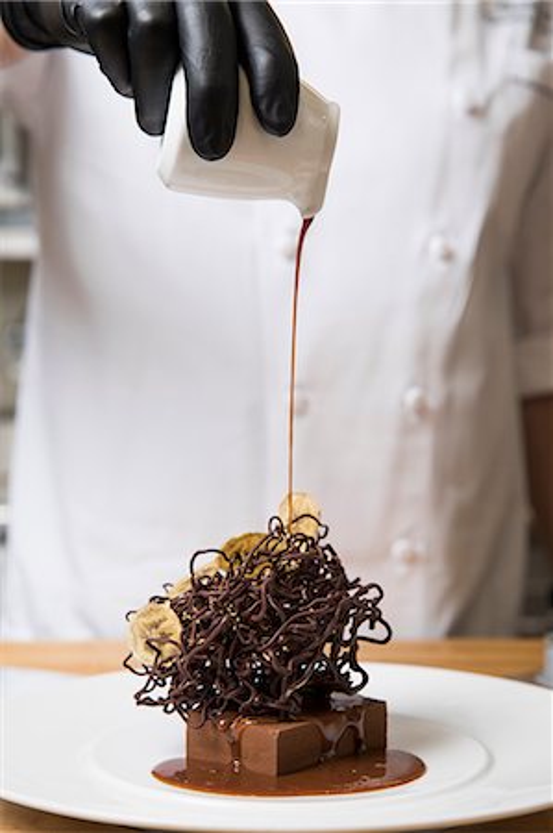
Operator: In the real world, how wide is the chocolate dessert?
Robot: 10.7 cm
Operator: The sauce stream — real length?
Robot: 12.9 cm
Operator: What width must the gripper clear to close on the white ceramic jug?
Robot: 5.1 cm
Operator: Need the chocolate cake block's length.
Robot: 7.9 cm
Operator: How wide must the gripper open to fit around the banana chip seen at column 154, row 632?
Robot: 2.6 cm
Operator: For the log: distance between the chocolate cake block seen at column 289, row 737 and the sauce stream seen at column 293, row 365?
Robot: 15.5 cm
